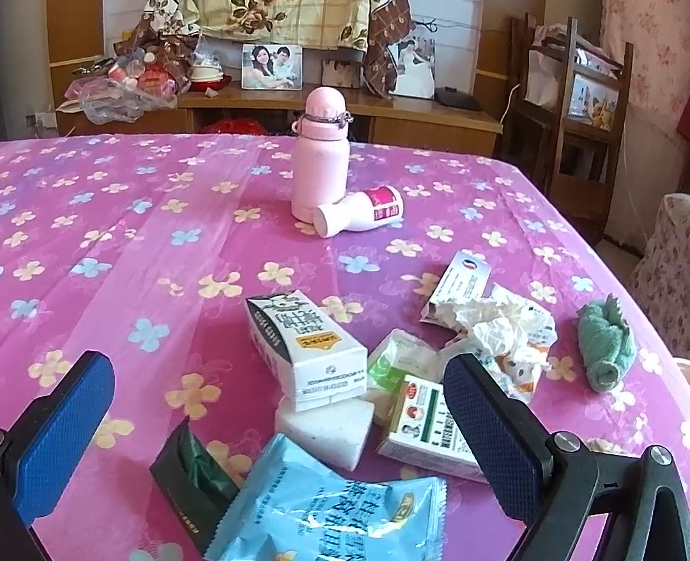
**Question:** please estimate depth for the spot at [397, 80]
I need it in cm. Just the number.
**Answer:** 158

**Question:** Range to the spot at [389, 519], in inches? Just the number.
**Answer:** 8

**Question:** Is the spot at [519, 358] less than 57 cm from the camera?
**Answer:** yes

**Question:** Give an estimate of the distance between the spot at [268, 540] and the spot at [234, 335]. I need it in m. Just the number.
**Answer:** 0.20

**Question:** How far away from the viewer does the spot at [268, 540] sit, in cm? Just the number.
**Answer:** 16

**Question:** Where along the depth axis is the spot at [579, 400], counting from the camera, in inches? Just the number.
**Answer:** 12

